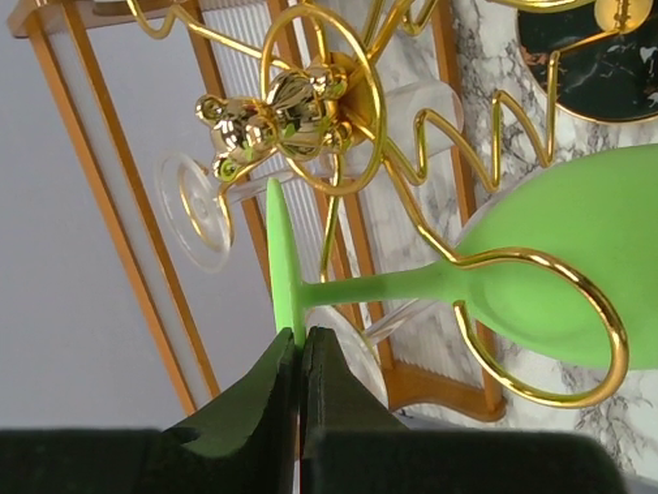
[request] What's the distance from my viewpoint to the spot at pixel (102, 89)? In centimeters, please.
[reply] 34 centimeters.
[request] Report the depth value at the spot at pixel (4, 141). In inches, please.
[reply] 22 inches.
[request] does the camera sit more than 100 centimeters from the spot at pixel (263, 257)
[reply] No.
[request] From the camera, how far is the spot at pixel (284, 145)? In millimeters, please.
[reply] 175 millimeters.
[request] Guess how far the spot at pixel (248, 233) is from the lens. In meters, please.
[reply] 0.58 meters.
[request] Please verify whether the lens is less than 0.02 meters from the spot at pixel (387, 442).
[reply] No.
